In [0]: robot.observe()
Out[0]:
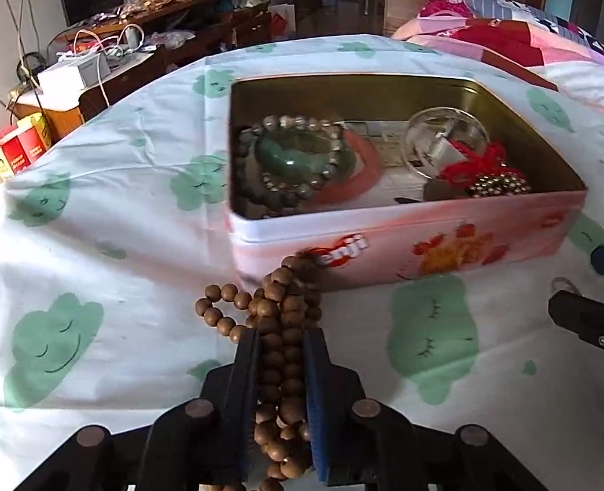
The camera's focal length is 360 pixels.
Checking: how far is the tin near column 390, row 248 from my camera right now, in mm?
About 150 mm
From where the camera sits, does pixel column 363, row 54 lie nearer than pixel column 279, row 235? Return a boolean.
False
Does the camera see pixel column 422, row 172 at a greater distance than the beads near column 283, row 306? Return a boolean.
True
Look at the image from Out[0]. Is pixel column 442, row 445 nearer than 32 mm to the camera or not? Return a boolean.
False
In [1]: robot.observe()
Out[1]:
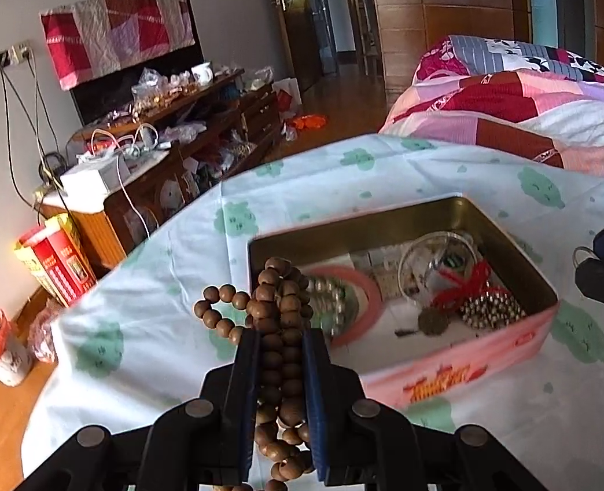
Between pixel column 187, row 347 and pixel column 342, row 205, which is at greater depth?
Pixel column 342, row 205
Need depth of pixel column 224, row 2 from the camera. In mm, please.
About 2064 mm
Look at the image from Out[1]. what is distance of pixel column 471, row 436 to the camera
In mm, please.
About 64 mm
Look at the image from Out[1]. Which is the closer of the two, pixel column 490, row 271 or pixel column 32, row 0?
Pixel column 490, row 271
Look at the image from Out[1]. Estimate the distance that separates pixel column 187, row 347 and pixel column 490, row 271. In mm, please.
About 240 mm
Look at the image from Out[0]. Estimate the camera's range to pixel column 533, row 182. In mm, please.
About 206 mm
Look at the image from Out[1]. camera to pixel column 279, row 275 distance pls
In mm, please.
About 136 mm
